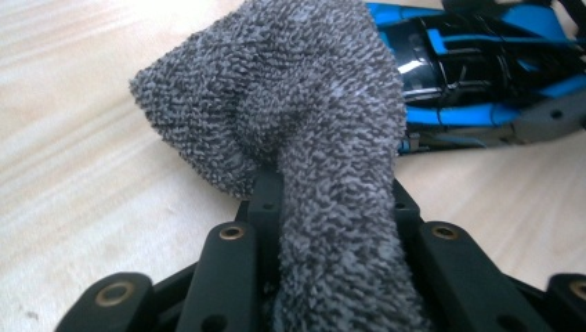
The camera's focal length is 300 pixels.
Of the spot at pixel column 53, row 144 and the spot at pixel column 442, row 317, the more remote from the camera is the spot at pixel column 53, row 144.
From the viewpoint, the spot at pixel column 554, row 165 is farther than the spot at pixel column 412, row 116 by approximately 2.5 centimetres.
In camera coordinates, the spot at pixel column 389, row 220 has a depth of 6.8 centimetres.
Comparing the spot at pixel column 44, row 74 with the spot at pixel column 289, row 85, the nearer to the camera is the spot at pixel column 289, row 85.
